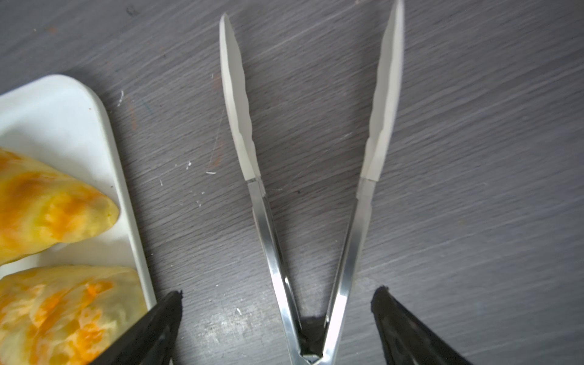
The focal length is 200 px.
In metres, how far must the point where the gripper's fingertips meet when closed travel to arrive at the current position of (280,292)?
0.040

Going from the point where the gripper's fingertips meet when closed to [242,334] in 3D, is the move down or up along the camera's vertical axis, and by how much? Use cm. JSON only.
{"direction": "down", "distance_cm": 5.4}

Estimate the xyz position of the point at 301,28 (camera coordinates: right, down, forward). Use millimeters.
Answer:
(15, -98, 136)

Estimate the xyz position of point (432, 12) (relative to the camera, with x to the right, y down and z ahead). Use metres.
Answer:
(0.095, -0.099, 0.126)

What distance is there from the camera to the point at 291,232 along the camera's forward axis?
14.3cm

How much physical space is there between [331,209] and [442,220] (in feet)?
0.230

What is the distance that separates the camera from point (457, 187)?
12.9 centimetres

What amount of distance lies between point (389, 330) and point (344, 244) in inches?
2.03

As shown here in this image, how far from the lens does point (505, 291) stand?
0.418 feet

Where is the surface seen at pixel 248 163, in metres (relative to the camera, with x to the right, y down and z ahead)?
(-0.018, -0.011, 0.117)

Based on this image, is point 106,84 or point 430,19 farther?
point 106,84

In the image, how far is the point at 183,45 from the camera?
147 millimetres

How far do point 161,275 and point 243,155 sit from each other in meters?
0.115

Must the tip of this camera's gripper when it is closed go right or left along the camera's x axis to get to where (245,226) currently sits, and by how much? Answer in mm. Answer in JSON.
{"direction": "left", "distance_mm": 23}

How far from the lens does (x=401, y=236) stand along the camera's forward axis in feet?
0.440

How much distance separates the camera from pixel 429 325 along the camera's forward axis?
134 mm

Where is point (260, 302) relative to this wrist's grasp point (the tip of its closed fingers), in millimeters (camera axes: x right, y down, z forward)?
(-12, 30, 54)

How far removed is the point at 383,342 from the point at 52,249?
24.3cm

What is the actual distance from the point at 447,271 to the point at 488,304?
0.031 meters

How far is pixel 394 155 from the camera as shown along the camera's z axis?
0.435 ft

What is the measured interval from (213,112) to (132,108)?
0.212 feet

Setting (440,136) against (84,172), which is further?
(84,172)

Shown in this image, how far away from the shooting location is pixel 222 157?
0.147 metres

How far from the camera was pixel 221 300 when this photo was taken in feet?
0.500

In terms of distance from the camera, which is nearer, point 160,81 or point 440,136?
point 440,136
